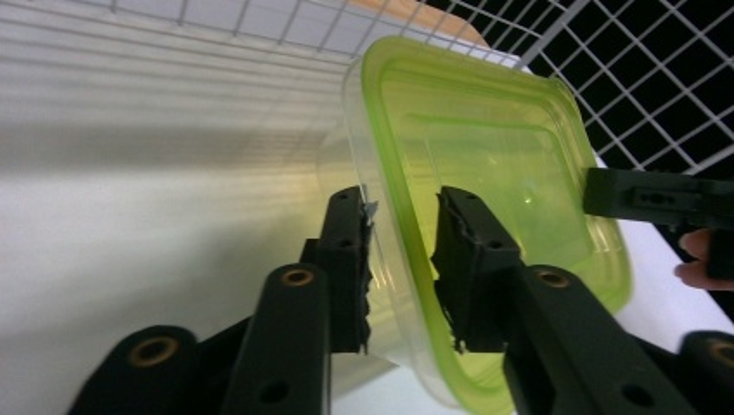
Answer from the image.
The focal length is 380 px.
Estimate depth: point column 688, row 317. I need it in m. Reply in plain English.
About 0.336 m from the camera.
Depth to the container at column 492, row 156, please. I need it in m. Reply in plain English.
0.164 m, roughly.
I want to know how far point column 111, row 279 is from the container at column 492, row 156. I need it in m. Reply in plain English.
Around 0.146 m, point to point.
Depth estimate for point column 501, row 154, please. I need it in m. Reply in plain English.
Roughly 0.167 m from the viewpoint.
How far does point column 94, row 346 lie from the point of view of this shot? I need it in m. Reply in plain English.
Point column 94, row 346 sits about 0.093 m away.
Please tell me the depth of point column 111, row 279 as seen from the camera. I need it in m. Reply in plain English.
Point column 111, row 279 sits about 0.103 m away.
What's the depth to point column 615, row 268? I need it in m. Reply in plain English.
Estimated at 0.184 m.
